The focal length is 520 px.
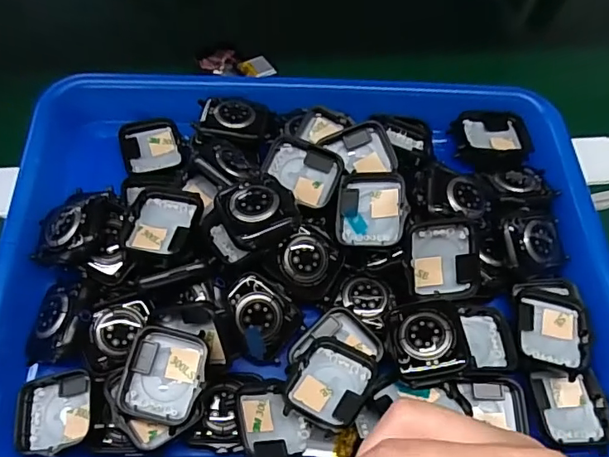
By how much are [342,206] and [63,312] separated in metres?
0.155

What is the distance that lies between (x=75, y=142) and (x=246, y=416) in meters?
0.199

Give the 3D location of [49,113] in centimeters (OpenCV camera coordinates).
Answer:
(-15.3, -6.8, 31.2)

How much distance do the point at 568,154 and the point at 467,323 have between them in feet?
0.445

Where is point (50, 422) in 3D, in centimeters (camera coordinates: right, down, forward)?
(-12.2, 9.4, 24.0)

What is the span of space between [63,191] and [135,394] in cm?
13.6

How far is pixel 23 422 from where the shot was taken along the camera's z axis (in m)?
0.236

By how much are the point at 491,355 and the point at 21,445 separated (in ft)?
0.756

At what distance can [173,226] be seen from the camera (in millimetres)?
272

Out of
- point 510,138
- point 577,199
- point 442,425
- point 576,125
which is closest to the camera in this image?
point 442,425

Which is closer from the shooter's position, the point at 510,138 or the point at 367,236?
the point at 367,236

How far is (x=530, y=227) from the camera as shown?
0.291m

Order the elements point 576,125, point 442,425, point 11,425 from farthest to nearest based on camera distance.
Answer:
point 576,125 > point 11,425 > point 442,425

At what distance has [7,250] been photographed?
0.855 feet

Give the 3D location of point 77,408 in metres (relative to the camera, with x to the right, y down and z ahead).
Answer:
(-0.109, 0.087, 0.241)

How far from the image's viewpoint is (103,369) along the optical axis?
0.246 metres

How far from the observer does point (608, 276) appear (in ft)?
0.942

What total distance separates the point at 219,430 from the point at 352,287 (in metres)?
0.101

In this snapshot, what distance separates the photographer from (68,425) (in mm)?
235

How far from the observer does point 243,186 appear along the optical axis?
10.60 inches

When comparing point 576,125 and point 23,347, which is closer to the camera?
point 23,347

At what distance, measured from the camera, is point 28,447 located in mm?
231

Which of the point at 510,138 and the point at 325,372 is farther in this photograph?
the point at 510,138
